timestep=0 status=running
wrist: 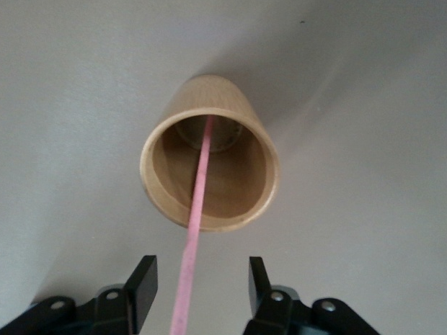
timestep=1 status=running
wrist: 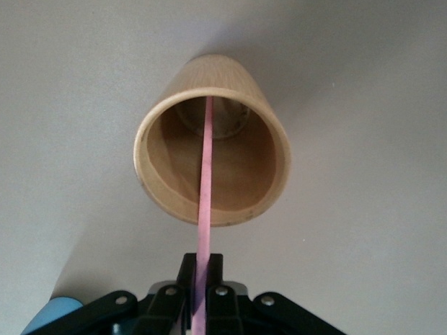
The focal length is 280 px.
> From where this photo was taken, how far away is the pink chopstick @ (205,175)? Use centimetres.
17.1 cm
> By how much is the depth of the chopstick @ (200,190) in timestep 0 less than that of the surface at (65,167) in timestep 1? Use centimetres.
11.6 cm
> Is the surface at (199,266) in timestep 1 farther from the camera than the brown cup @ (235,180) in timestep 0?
no
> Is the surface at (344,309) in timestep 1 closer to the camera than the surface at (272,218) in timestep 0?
no
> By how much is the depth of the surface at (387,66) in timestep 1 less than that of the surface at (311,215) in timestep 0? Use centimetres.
8.9 cm
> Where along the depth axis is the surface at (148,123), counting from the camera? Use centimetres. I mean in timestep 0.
27.7 cm
